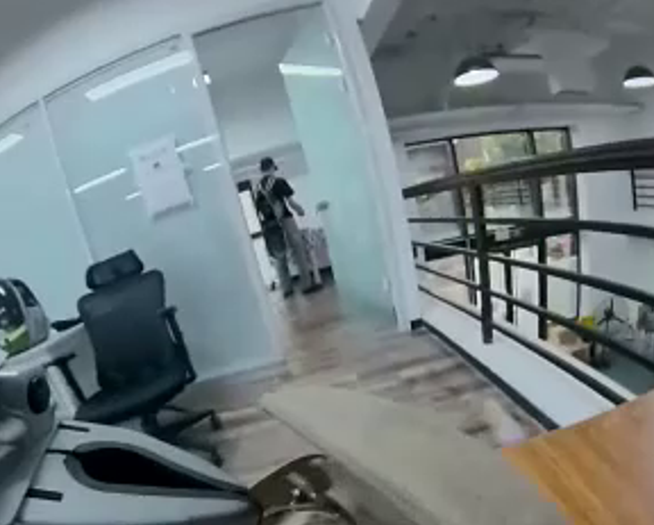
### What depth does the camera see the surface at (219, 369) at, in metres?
2.315 m

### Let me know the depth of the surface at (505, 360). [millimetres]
1618 mm

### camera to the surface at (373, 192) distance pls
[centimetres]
237.9 cm

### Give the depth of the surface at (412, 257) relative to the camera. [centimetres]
243.3 cm

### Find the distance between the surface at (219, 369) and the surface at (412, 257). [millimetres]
1594 mm

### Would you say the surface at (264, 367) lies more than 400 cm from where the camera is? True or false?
false

